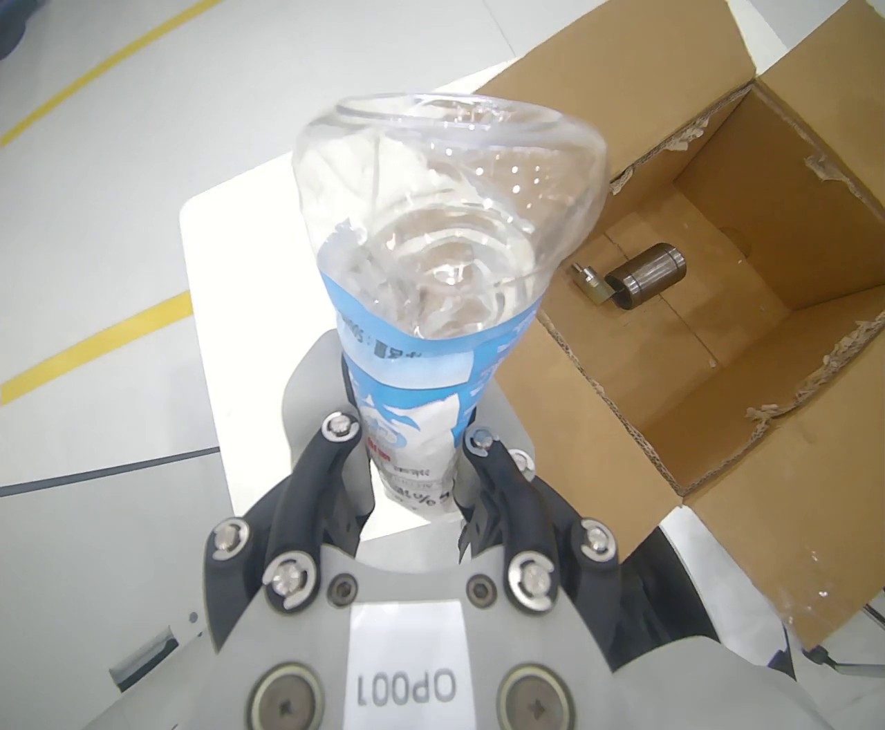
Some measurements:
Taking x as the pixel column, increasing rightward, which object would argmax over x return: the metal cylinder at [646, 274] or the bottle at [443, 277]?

the metal cylinder

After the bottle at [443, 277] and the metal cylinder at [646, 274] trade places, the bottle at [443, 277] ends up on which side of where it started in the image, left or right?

right

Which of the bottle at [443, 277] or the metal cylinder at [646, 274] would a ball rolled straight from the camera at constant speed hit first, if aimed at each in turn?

the bottle

